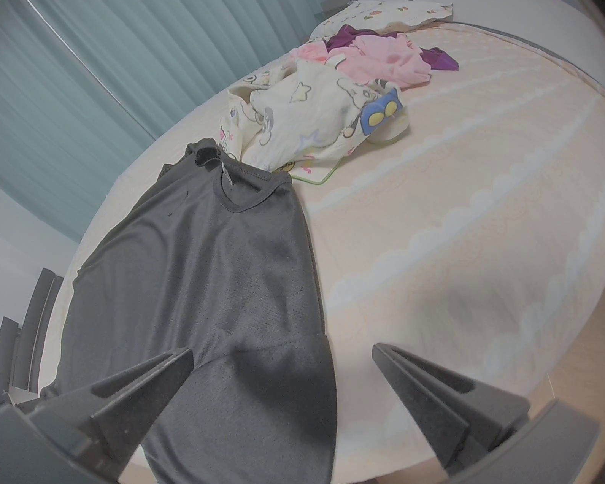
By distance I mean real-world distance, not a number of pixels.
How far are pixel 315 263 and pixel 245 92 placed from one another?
224 mm

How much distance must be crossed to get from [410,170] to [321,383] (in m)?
0.163

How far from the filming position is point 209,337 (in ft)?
0.391

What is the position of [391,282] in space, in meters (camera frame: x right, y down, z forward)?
(0.052, 0.023, 0.109)

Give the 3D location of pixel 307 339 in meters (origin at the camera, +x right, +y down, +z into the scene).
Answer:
(0.004, 0.053, 0.101)

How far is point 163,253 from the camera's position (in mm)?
200

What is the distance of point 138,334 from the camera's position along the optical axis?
0.476 ft

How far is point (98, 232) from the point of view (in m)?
0.464

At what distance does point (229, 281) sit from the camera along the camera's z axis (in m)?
0.143

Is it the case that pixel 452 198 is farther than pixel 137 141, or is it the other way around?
pixel 137 141

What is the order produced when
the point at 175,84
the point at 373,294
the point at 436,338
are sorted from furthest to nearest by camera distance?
1. the point at 175,84
2. the point at 373,294
3. the point at 436,338

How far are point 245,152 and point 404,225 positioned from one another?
0.162m

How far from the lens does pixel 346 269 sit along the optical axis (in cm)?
12.4

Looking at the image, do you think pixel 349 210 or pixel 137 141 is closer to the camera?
pixel 349 210

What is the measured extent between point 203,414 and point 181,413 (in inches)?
0.91

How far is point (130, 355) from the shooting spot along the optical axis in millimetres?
133

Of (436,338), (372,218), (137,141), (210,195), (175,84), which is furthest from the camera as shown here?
(137,141)

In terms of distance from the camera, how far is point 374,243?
0.415 ft

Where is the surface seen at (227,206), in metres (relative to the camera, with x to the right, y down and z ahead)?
(-0.080, -0.039, 0.201)

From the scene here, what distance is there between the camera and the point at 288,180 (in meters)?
0.167

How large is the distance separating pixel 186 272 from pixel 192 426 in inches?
5.09

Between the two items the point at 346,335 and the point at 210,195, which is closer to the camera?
the point at 346,335

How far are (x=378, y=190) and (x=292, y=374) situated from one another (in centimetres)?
13.9
